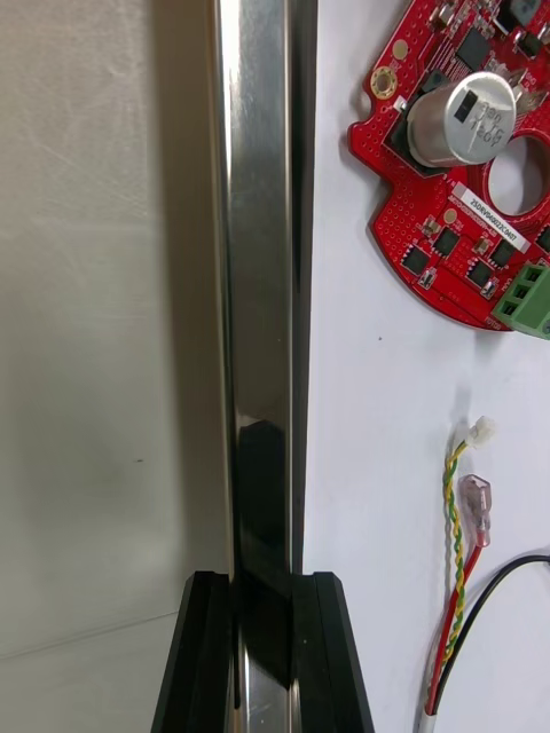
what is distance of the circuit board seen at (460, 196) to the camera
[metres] around 0.115 m
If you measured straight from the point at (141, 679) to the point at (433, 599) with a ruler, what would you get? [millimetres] around 94 mm
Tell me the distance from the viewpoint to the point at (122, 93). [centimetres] around 8.6 cm
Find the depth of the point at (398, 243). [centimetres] around 11.2 cm
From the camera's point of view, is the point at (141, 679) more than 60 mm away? yes
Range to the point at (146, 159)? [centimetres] around 9.0 cm
